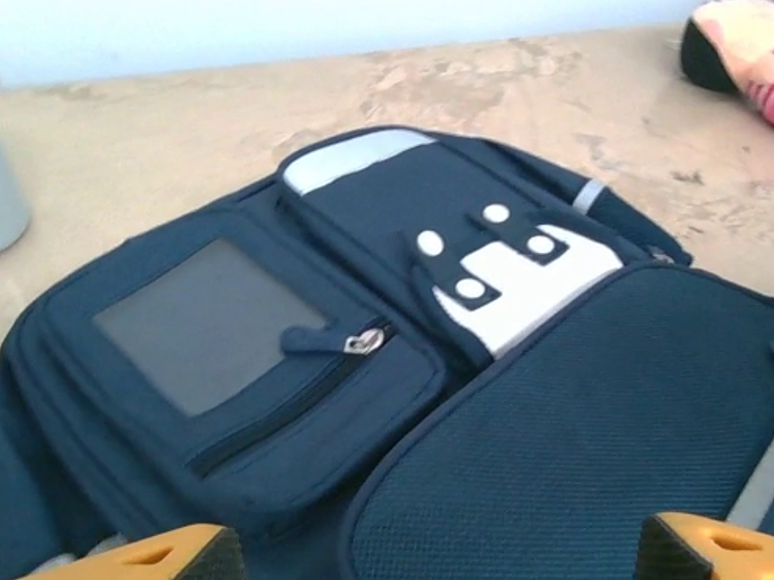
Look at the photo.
Zoomed in at the bottom of this image and scrolling up, which of the zip at x=363, y=345 or the grey strip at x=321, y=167 comes into view first? Answer in JSON. -> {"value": "the zip"}
Sweeping left in the camera image, does the gripper travel toward or away from the grey strip? Answer in JSON. -> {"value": "toward"}
